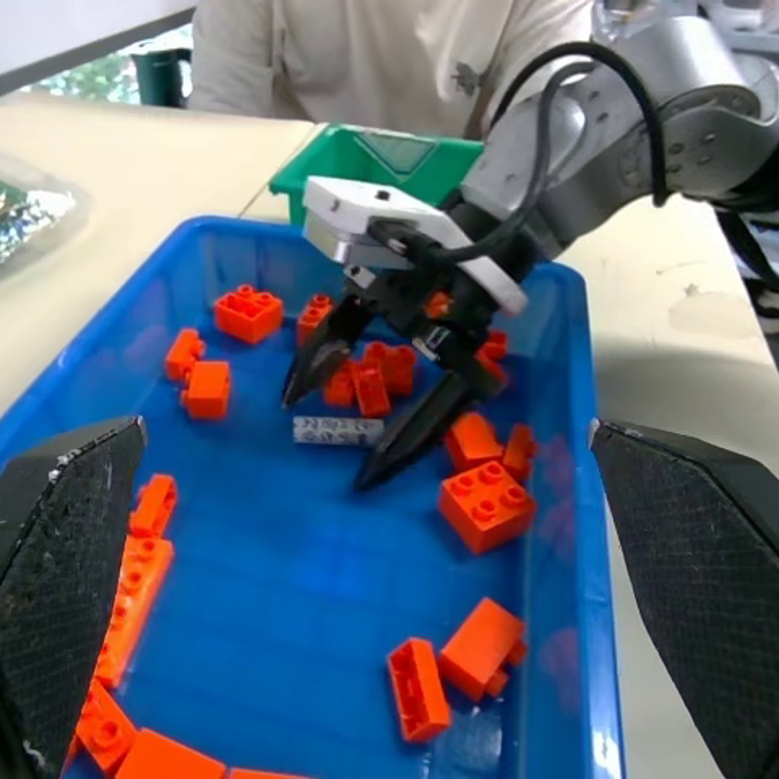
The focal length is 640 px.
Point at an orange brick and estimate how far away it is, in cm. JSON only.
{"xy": [487, 641], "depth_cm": 22.6}
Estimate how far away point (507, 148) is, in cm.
27.8
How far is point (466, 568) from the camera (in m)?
0.26
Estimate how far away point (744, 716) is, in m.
0.07
